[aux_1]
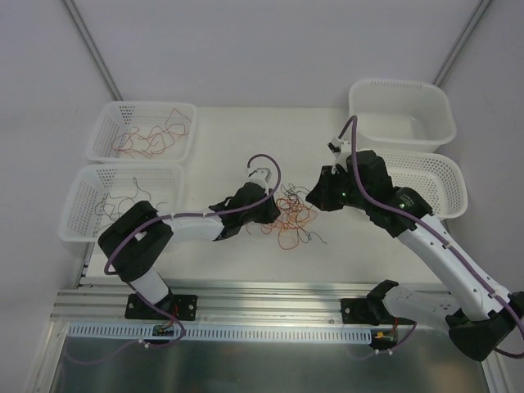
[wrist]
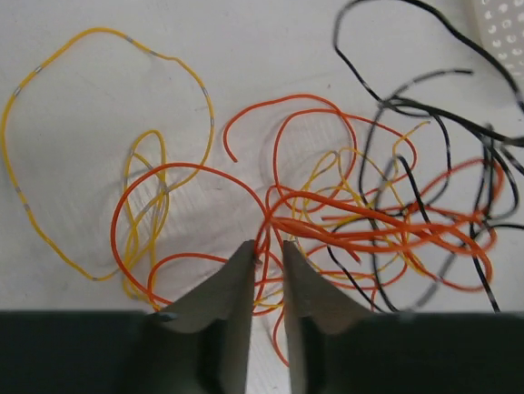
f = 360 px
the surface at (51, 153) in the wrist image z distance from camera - 0.154 m
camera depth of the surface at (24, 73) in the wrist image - 0.151 m
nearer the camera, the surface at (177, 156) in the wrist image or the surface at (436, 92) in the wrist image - The surface at (177, 156) in the wrist image
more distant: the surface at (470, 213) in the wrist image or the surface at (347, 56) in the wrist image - The surface at (470, 213) in the wrist image
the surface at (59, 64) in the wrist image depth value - 0.156 m
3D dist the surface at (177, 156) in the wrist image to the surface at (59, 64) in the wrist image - 0.063 m
